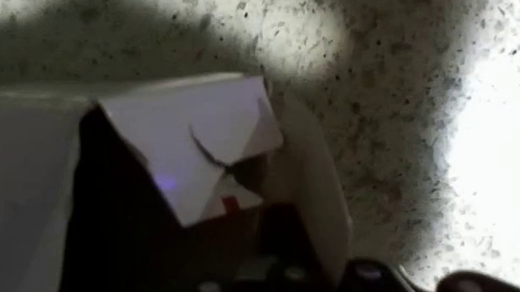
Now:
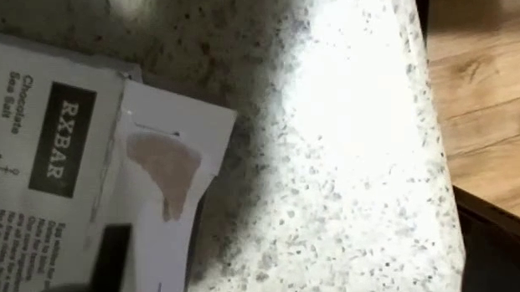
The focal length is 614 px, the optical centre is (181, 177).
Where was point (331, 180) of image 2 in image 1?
[488, 236]
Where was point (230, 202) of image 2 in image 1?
[381, 256]
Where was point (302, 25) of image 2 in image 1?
[453, 82]
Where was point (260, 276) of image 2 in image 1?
out of view
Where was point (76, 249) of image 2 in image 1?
hidden
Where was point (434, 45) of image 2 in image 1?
out of view
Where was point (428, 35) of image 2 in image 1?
out of view
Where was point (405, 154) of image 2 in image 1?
out of view
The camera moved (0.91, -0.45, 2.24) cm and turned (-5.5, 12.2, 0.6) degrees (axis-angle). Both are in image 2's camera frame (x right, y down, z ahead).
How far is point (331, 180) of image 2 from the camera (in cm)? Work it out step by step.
Same point in image 1: (488, 236)
Lens distortion: small
Without the rotation = (488, 236) rotated by (5.5, -12.2, -0.6) degrees = (338, 172)
Disparity in y = 172 − 180 = -8 px, too small to triangulate
Depth by eye ≈ 32.2 cm
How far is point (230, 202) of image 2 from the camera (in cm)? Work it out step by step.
Same point in image 1: (381, 256)
Lens distortion: small
Without the rotation = (381, 256) rotated by (5.5, -12.2, -0.6) degrees = (243, 193)
Disparity in x = 243 − 230 = 13 px
Pixels from centre = 243 − 181 = 62 px
Depth = (focal length × move right − pixels from centre × move ahead) ÷ disparity = (614 × 0.91 − 62 × 2.24) ÷ 13 = (558.74 − 138.88) ÷ 13 = 419.86 ÷ 13 = 32.3 cm
